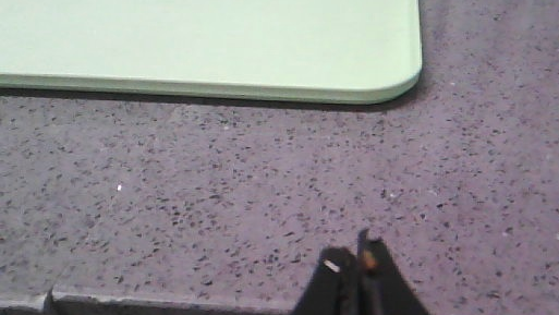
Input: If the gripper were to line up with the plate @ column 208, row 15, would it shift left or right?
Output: left
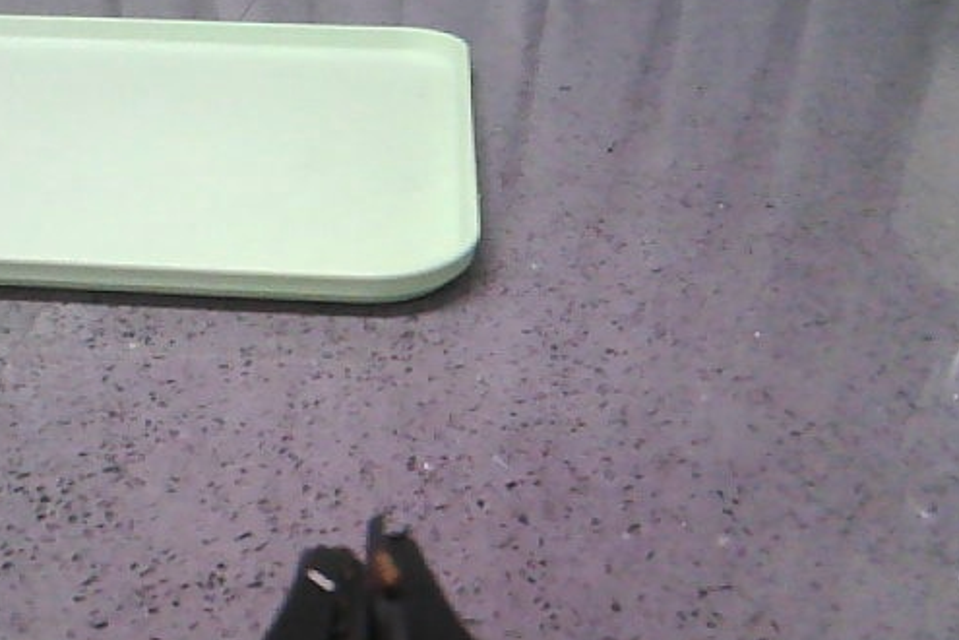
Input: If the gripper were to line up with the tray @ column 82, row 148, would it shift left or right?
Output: left
